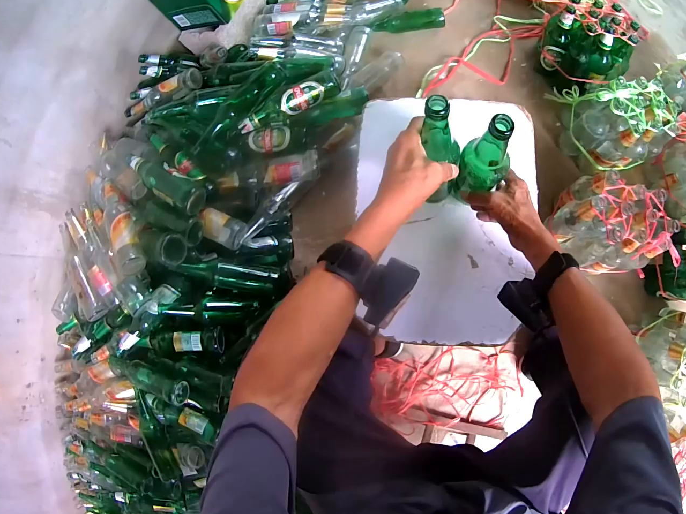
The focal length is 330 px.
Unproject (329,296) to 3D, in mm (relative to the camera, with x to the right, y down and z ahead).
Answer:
(-12, 36, 302)

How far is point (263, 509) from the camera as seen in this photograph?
18.0 cm

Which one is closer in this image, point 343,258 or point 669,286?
point 343,258

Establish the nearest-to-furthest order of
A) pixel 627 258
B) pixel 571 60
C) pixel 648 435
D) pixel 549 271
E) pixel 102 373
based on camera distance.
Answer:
1. pixel 648 435
2. pixel 549 271
3. pixel 627 258
4. pixel 571 60
5. pixel 102 373

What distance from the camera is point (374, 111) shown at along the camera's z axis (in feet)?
1.932

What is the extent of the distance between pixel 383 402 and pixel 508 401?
0.315m

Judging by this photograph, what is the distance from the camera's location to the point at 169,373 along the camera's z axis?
65.8 centimetres

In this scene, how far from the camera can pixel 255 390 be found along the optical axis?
0.854ft

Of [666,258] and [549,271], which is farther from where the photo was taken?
[666,258]

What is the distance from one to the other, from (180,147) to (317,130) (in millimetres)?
340

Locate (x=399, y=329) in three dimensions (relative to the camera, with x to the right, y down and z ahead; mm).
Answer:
(95, 124, 550)

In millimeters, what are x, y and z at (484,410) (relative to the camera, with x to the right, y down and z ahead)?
(347, 385, 707)

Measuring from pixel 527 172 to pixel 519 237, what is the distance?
0.710ft

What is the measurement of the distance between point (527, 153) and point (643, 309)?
595 millimetres

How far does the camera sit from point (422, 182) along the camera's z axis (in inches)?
13.50

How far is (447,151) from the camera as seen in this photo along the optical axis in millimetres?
379

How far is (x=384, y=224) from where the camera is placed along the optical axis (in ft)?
1.103

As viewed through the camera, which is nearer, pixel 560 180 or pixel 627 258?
pixel 627 258

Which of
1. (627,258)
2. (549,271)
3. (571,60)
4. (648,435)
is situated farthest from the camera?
(571,60)

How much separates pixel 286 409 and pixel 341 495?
23.1cm

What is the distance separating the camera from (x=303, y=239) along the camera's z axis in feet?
2.787

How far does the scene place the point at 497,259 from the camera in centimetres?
52.2

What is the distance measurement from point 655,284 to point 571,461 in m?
0.664
